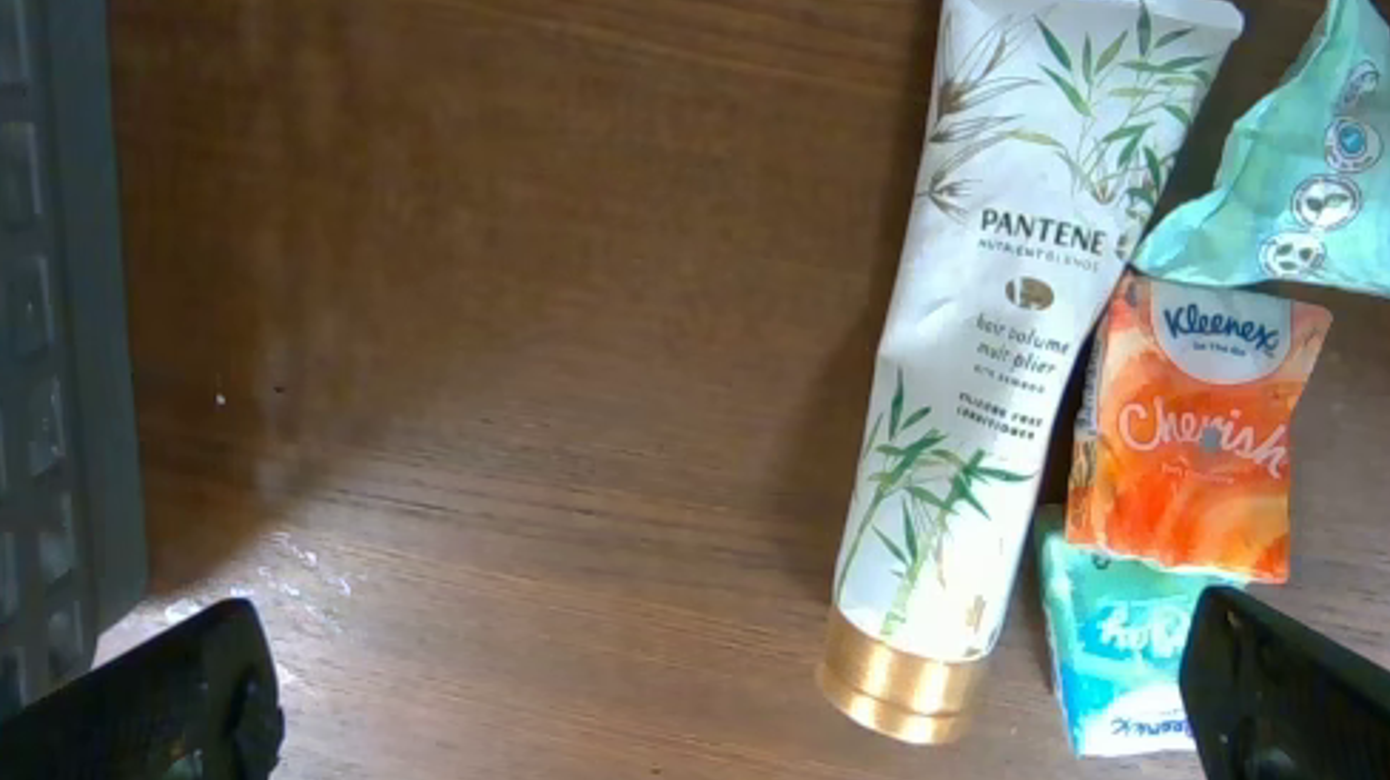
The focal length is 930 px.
**Question:** From the image, estimate how long the orange tissue pack really is. No need to be exact. Don't use digits.
**Answer:** three inches

**Question:** Can the hand, opened 1 inch, get around the orange tissue pack? True or false?
**Answer:** false

**Question:** So how far away from us is the orange tissue pack in this picture? No need to be exact. Don't use digits.
**Answer:** nine inches

